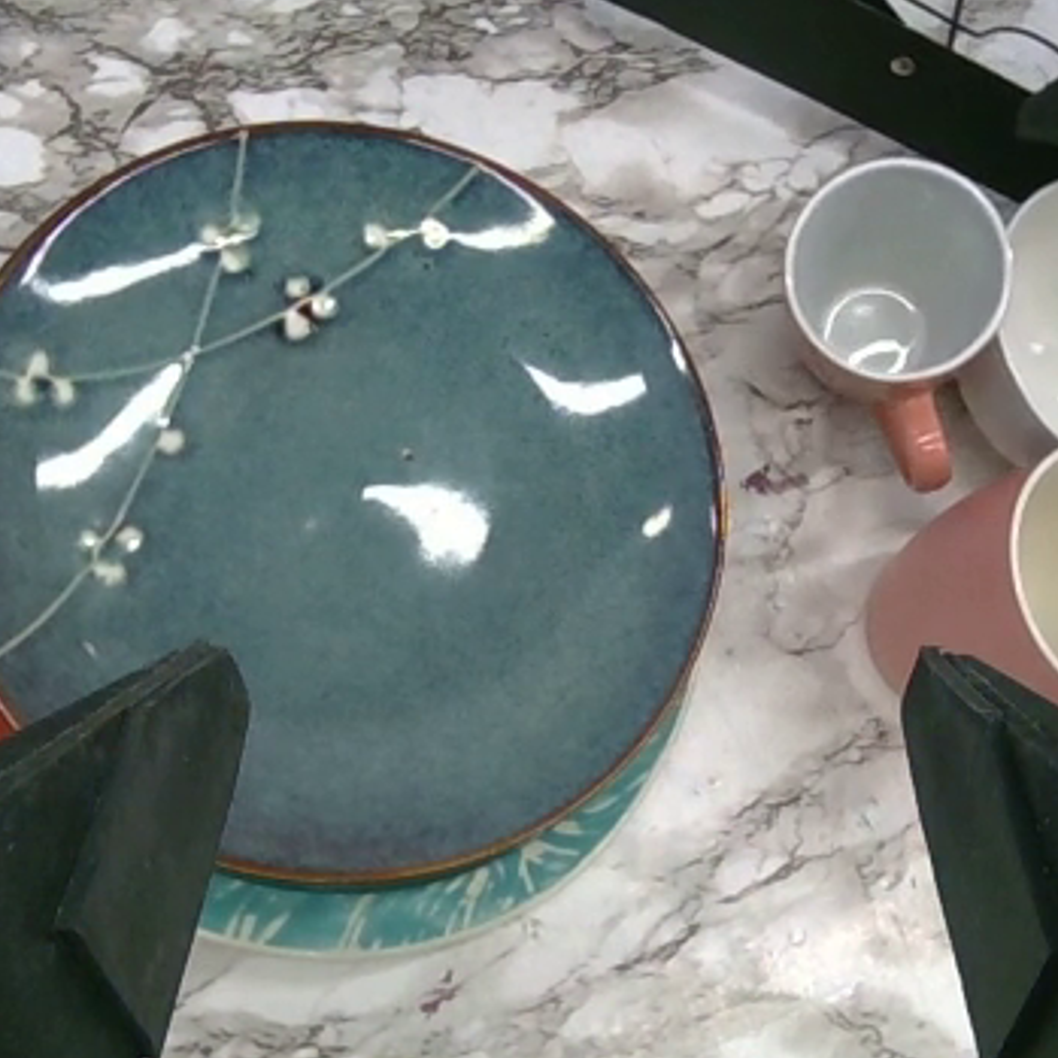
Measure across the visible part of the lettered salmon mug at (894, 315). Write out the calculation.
Actual size ≈ 6.9 cm
Endpoints: (786, 280), (985, 345)
Size in pixels = √((985 − 786)² + (345 − 280)²) = 209 px
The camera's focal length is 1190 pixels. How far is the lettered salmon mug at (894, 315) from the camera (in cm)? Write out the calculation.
Depth = focal length × actual size ÷ size in pixels = 1190 × 6.9 ÷ 209 = 39.3 cm
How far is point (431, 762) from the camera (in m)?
0.32
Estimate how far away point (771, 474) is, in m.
0.43
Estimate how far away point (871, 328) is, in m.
0.42
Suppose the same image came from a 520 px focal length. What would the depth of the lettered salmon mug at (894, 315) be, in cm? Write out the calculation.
Depth = focal length × actual size ÷ size in pixels = 520 × 6.9 ÷ 209 = 17.2 cm
